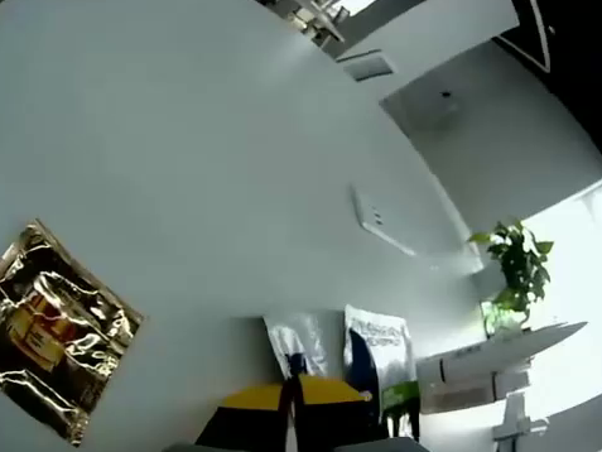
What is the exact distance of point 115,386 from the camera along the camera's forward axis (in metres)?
0.07

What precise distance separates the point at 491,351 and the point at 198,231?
24.8 cm

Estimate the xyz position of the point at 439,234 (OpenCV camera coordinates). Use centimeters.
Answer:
(32.8, 1.2, 57.5)

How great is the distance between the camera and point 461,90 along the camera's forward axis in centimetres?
242.1

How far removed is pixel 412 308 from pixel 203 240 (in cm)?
24.2

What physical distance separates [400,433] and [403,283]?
0.535 feet

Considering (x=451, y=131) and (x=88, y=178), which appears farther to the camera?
(x=451, y=131)

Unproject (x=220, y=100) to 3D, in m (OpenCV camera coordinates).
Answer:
(-0.061, -0.099, 0.186)

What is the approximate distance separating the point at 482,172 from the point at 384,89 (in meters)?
1.30

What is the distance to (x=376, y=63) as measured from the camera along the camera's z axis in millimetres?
1248

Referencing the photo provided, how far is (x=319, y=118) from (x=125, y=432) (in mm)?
341

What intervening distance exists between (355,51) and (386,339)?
2.56m

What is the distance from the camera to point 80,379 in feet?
0.19

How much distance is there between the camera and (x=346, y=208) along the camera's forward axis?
25.1 centimetres

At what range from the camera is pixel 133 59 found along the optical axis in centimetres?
13.6

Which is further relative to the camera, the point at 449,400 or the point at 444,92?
the point at 444,92

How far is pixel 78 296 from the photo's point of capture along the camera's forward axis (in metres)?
0.07

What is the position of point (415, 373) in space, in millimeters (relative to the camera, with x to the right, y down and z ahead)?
(113, 139, 213)

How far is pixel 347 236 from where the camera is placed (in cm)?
22.9

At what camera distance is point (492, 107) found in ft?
7.01

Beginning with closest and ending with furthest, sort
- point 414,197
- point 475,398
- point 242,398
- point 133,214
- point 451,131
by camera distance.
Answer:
point 242,398, point 133,214, point 475,398, point 414,197, point 451,131

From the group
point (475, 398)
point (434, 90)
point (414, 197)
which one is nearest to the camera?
point (475, 398)

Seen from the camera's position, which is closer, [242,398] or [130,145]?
[242,398]
